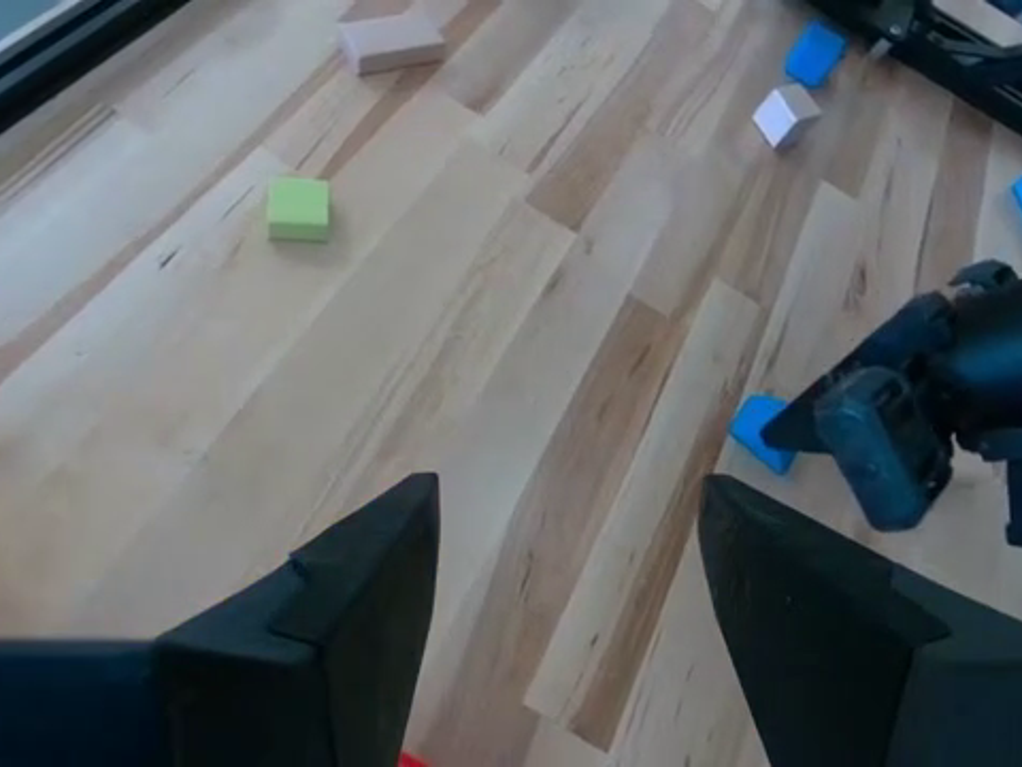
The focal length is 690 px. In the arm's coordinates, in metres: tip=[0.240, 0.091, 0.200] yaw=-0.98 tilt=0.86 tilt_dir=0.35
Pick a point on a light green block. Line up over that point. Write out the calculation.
Light green block: at (297, 194)
Going straight down, the gripper lands at: (409, 658)
Error right in the image ≈ -0.078 m
Error up in the image ≈ 0.225 m
Image right, in the arm's axes = (cos(yaw), sin(yaw)) = (cos(-0.98), sin(-0.98)) = (0.557, -0.830)
Image up, in the arm's axes = (-sin(yaw), cos(yaw)) = (0.830, 0.557)
Move = error right · image right + error up · image up = -0.078 · (0.557, -0.830) + 0.225 · (0.830, 0.557) = (0.143, 0.190) m
New position = tip + move = (0.240, 0.091) + (0.143, 0.190) = (0.383, 0.281) m
Distance to move = √(0.143² + 0.190²) = 0.238 m
Lined up already (within 0.02 m)? 0.238 ≥ 0.02, so no
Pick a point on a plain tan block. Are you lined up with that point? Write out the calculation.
Plain tan block: at (397, 41)
Going straight down, the gripper lands at: (409, 658)
Error right in the image ≈ -0.037 m
Error up in the image ≈ 0.370 m
Image right, in the arm's axes = (cos(yaw), sin(yaw)) = (cos(-0.98), sin(-0.98)) = (0.557, -0.830)
Image up, in the arm's axes = (-sin(yaw), cos(yaw)) = (0.830, 0.557)
Move = error right · image right + error up · image up = -0.037 · (0.557, -0.830) + 0.370 · (0.830, 0.557) = (0.286, 0.237) m
New position = tip + move = (0.240, 0.091) + (0.286, 0.237) = (0.526, 0.328) m
Distance to move = √(0.286² + 0.237²) = 0.371 m
Lined up (within 0.02 m)? 0.371 ≥ 0.02, so no
